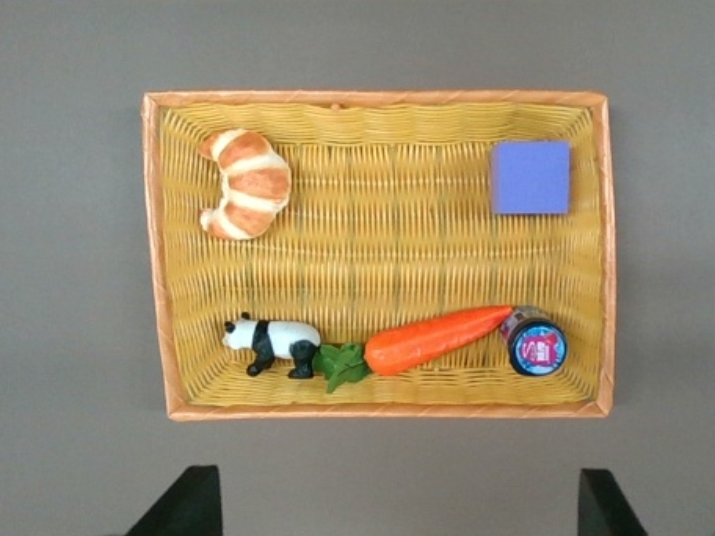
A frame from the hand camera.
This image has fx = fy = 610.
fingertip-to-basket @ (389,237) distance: 429 millimetres
